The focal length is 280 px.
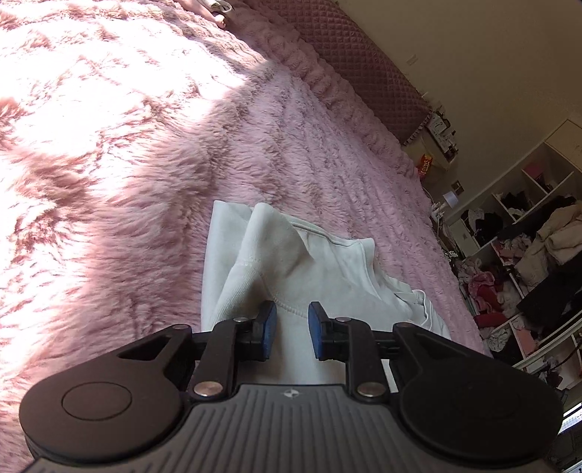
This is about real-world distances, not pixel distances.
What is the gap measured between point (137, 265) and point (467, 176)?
2.862 m

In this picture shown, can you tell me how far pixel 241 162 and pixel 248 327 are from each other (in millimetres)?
181

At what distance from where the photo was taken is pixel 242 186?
0.729 feet

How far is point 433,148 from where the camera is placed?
185.8 centimetres

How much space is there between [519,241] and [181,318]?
2.796m

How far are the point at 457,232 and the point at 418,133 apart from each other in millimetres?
1292

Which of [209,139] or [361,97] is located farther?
[361,97]

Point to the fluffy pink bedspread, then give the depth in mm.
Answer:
(140, 180), 141 mm

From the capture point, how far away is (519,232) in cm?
195.5

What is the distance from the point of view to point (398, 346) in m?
0.084

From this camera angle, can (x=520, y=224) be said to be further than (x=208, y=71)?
Yes

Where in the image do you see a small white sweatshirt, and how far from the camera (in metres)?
[289,262], 0.169 metres

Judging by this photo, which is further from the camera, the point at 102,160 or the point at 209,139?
the point at 209,139

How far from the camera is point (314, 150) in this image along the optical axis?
1.531 feet

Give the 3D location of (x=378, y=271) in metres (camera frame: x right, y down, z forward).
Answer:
(0.107, 0.042, 0.329)

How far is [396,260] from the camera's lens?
420mm

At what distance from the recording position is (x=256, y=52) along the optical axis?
838 mm

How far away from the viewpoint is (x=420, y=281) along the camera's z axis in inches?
17.86

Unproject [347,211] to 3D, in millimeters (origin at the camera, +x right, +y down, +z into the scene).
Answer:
(76, -33, 369)
